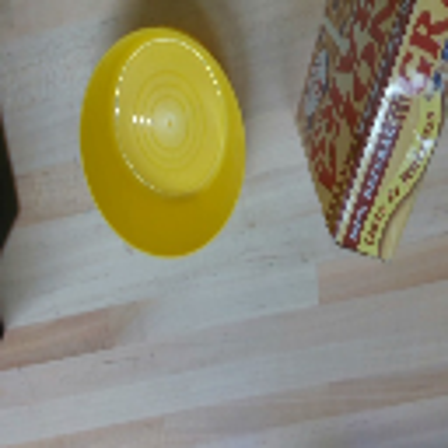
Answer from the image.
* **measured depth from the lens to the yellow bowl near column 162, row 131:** 33.3 cm
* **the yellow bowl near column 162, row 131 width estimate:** 11.7 cm
